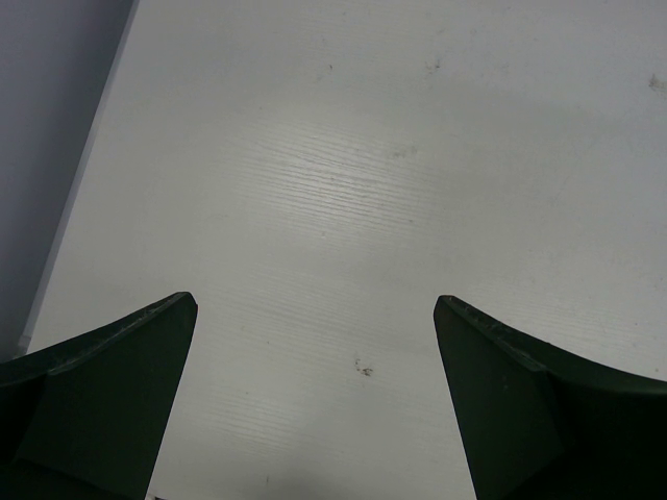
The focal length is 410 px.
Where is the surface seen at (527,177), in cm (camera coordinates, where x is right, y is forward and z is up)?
(16.8, 34.3, 6.7)

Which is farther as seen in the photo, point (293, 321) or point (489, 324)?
point (293, 321)

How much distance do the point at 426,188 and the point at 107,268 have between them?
11.02 inches

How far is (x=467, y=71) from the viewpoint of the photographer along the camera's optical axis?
0.36m

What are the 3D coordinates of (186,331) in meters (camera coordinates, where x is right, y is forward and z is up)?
(-0.050, 0.142, -0.026)

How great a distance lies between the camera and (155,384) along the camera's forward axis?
0.12 m

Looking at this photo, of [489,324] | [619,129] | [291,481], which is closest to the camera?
[489,324]

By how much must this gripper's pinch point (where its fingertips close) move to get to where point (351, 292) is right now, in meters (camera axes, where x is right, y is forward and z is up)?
(0.024, 0.187, -0.012)

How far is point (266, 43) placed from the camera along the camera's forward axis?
365mm

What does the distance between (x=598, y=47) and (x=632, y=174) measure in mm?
118

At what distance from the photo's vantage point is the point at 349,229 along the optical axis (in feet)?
1.12

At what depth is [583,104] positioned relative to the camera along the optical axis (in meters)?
0.35

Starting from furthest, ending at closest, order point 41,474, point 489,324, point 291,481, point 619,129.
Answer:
point 619,129
point 291,481
point 489,324
point 41,474

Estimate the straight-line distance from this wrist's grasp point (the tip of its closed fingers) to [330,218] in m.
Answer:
0.20

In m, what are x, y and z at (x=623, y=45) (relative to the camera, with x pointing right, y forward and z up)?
(0.259, 0.354, 0.186)

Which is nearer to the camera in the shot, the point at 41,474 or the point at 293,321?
the point at 41,474

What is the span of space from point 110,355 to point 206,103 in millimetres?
316

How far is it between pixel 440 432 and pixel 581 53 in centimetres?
34.7

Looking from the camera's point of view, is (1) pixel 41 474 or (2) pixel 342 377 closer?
(1) pixel 41 474

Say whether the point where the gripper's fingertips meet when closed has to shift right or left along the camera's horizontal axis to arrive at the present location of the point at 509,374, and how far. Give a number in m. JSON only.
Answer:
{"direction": "right", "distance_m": 0.045}

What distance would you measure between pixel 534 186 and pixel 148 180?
1.085 ft

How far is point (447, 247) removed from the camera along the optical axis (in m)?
0.34

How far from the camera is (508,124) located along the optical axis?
349 mm

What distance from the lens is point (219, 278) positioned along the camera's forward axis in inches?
13.42

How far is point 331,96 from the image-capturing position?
357mm

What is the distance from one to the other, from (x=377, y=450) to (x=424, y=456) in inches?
1.46

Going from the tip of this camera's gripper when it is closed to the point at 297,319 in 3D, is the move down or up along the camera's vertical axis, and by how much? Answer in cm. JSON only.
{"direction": "down", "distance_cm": 3.4}
